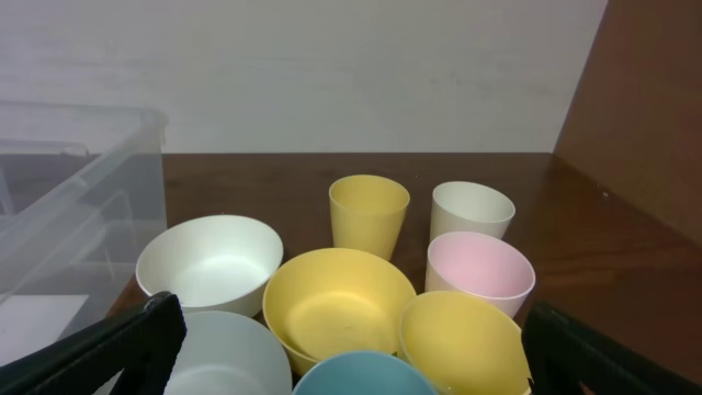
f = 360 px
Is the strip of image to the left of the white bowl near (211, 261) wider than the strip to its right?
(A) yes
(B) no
(B) no
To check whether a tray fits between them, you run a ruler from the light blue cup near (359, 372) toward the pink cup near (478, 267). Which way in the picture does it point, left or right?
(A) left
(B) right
(B) right
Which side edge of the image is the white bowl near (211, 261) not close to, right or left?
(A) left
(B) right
(B) right
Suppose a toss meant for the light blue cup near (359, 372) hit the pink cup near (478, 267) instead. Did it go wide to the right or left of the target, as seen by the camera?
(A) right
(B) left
(A) right
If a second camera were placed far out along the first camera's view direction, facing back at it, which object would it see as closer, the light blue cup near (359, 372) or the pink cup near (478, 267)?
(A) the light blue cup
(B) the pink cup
(B) the pink cup
